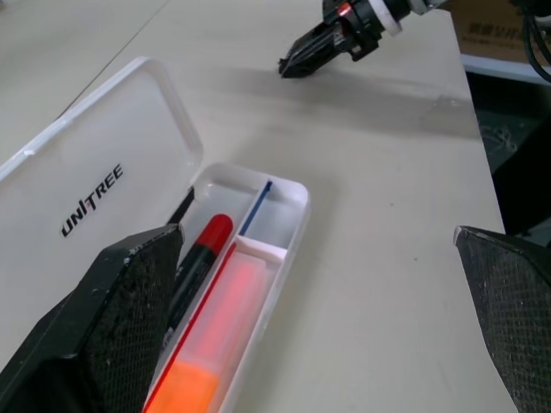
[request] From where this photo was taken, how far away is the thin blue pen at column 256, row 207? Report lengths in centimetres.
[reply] 29 centimetres
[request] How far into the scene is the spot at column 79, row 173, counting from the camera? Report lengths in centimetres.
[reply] 21 centimetres
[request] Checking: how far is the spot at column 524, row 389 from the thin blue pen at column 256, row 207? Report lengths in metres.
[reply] 0.23 metres
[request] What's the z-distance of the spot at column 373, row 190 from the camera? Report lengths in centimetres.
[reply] 32 centimetres
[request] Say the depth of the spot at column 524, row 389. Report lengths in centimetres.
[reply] 7 centimetres
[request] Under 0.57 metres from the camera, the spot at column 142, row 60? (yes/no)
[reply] yes
